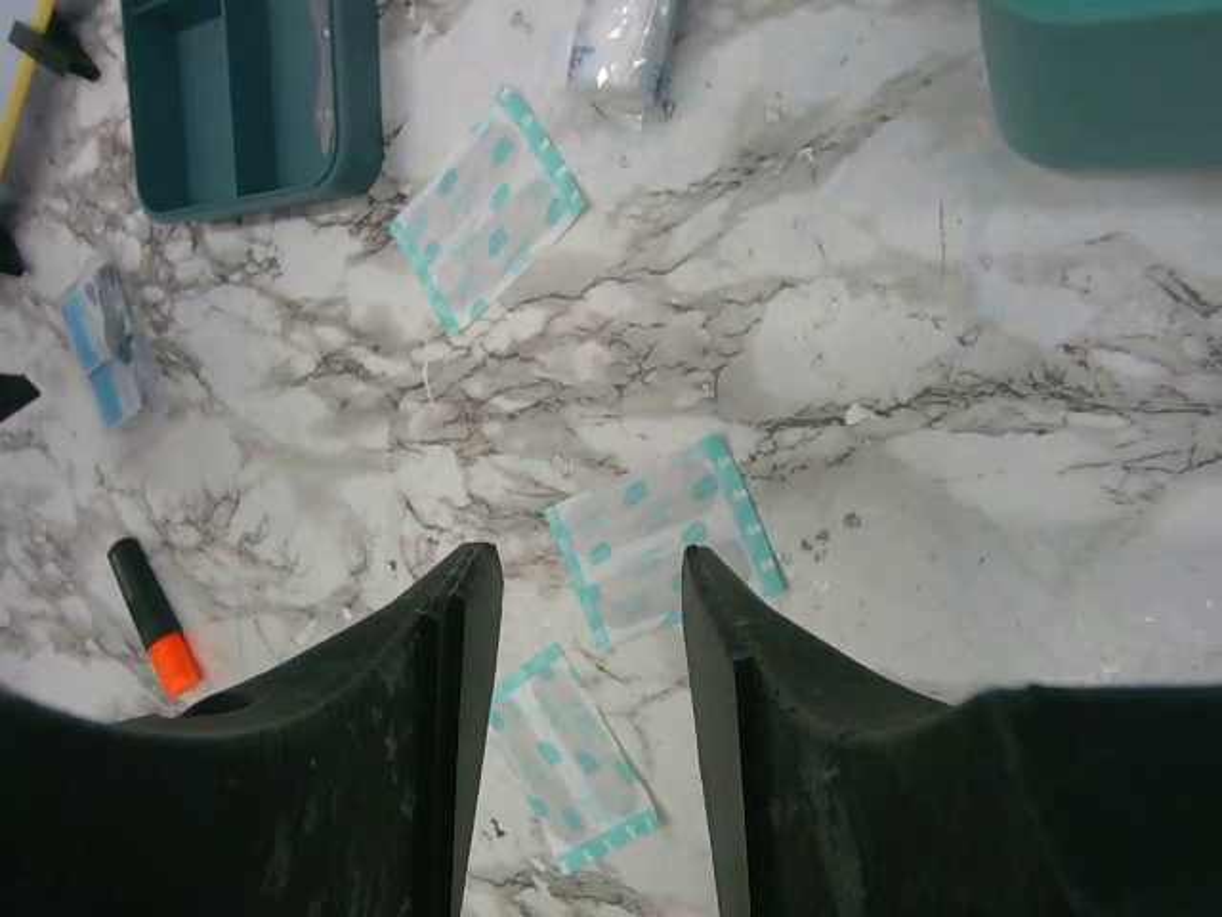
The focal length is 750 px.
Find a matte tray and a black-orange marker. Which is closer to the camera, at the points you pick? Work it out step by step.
Matte tray: at (222, 71), depth ≈ 39.2 cm
Black-orange marker: at (159, 629), depth ≈ 45.7 cm
Comparison: 39.2 < 45.7
Closer: matte tray
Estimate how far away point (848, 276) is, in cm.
25.6
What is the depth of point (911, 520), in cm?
25.5
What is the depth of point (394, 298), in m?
0.35
